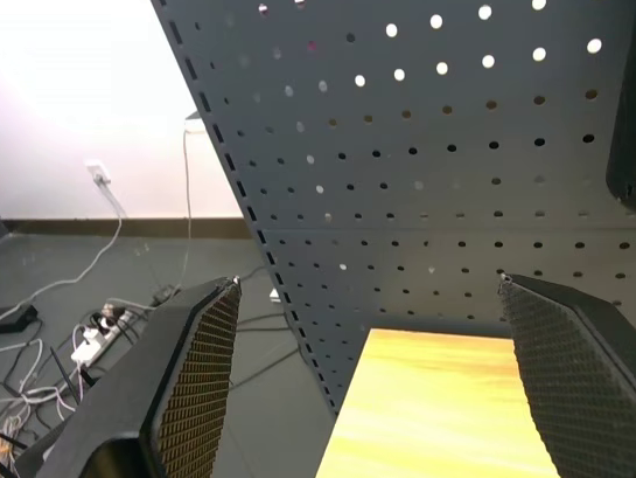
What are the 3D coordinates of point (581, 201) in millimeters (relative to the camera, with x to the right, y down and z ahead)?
(157, -22, 267)

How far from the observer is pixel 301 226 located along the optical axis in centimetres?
39.1

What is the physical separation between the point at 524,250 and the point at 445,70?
13.4 cm

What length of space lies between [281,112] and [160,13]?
4.09 inches

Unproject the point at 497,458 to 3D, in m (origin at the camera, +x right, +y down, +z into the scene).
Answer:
(0.115, 0.140, 0.284)

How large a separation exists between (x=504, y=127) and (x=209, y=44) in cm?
19.4

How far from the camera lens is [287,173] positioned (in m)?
0.352

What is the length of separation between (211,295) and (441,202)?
0.249 meters

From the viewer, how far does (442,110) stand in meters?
0.267

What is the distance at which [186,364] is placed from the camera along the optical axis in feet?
0.233

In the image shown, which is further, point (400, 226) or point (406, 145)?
point (400, 226)

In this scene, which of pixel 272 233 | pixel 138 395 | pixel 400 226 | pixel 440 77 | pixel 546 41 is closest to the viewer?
pixel 138 395

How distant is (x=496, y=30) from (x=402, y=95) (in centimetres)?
6.2

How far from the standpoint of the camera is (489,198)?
29.2 cm

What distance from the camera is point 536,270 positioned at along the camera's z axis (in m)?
0.315

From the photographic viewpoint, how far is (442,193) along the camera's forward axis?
1.004 feet

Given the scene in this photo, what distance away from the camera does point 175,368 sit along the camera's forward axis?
0.069m

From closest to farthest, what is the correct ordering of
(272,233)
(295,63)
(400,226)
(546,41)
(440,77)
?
(546,41) < (440,77) < (295,63) < (400,226) < (272,233)

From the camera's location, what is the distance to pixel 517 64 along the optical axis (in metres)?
0.234

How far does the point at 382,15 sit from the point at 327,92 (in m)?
0.062

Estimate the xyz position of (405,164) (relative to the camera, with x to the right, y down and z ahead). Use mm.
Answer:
(58, -49, 303)

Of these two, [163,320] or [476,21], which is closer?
[163,320]

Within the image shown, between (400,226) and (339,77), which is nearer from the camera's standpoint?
(339,77)
